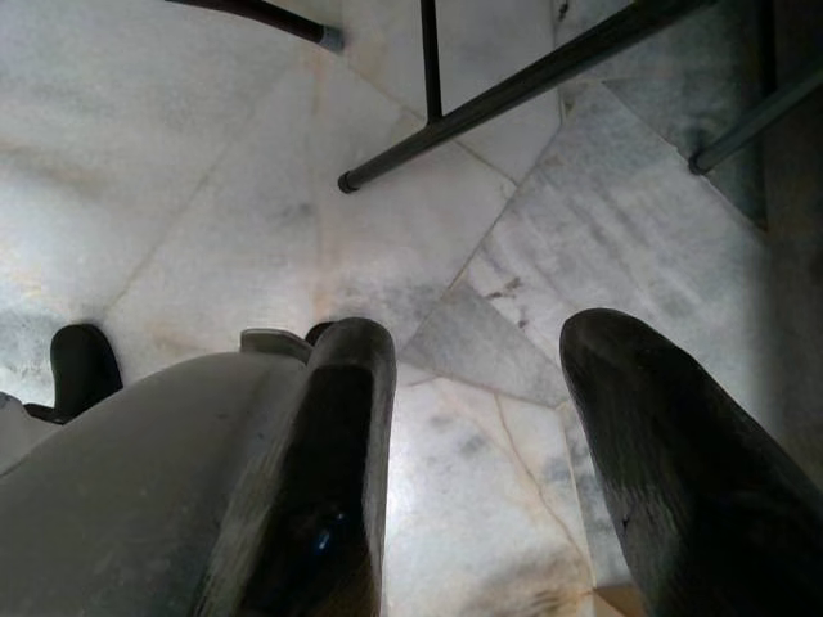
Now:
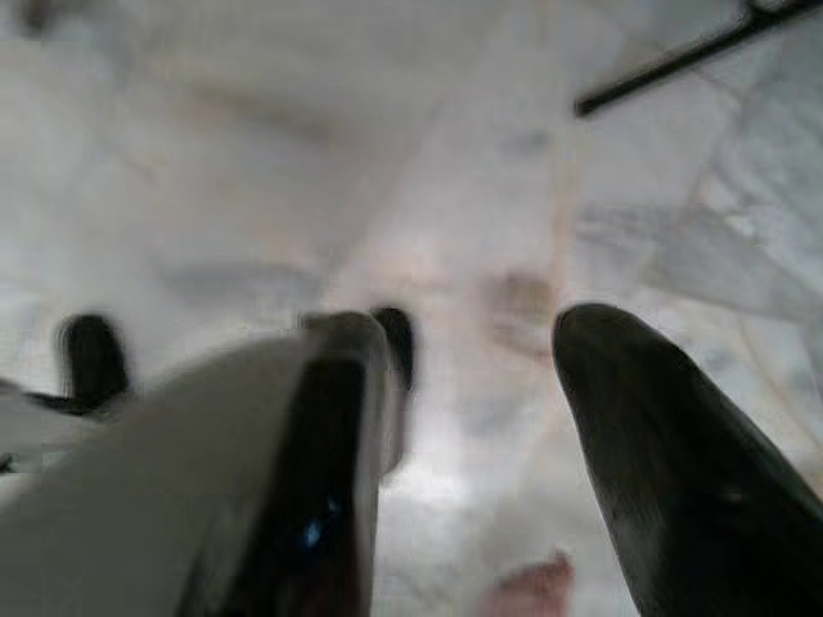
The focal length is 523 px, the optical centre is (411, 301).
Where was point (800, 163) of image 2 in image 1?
[567, 252]
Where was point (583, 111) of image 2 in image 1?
[346, 186]
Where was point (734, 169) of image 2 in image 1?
[503, 252]
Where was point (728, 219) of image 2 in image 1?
[494, 301]
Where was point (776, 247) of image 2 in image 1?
[539, 332]
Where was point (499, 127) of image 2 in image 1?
[261, 197]
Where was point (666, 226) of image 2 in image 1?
[431, 305]
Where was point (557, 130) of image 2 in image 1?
[325, 202]
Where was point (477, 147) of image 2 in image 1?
[243, 213]
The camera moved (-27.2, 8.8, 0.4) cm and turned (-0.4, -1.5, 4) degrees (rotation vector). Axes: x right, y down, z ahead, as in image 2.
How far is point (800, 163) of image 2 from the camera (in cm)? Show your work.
Match in image 1: (567, 252)
Lens distortion: small
With the camera's turn undone = (567, 252) rotated by (0.4, 1.5, -4) degrees = (578, 237)
Disparity in x = 578 - 800 = -222 px
Pixels from centre = 578 - 411 = 167 px
Depth = (focal length * move right - pixels from centre * move ahead) / disparity = (523 * (-27.2) - 167 * 0.4) / (-222) = (-14225.6 - 66.8) / (-222) = -14292.4 / (-222) = 64.4 cm
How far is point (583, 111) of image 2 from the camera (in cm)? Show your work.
Match in image 1: (346, 186)
Lens distortion: small
With the camera's turn undone = (346, 186) rotated by (0.4, 1.5, -4) degrees = (352, 187)
Disparity in x = 352 - 583 = -231 px
Pixels from centre = 352 - 411 = -59 px
Depth = (focal length * move right - pixels from centre * move ahead) / disparity = (523 * (-27.2) - (-59) * 0.4) / (-231) = (-14225.6 - (-23.6)) / (-231) = -14202 / (-231) = 61.5 cm
